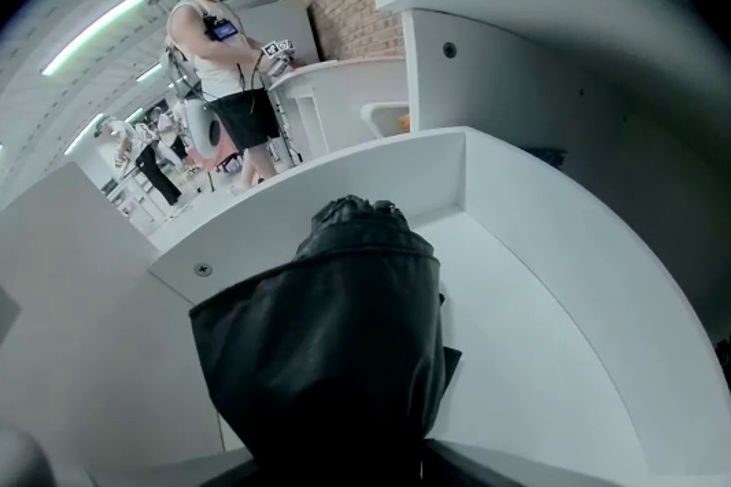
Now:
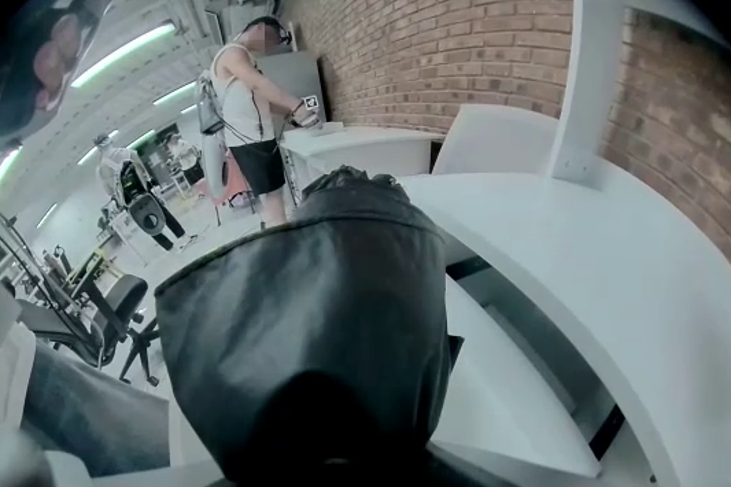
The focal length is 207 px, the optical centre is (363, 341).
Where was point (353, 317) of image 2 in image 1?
moved
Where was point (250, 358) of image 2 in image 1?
moved
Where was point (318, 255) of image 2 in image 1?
moved
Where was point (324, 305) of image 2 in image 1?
moved
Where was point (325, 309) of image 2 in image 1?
moved
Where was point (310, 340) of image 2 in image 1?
moved
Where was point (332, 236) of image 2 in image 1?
moved
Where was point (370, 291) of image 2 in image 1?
moved
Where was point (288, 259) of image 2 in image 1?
moved
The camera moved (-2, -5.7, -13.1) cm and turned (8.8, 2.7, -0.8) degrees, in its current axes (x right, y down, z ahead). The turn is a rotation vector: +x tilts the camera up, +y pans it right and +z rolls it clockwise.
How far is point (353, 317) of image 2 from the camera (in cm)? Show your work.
In image 1: it moved, so can't triangulate
Estimated depth ≈ 8.0 cm
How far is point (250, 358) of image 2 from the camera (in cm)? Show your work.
In image 1: it moved, so can't triangulate
Estimated depth ≈ 7.4 cm
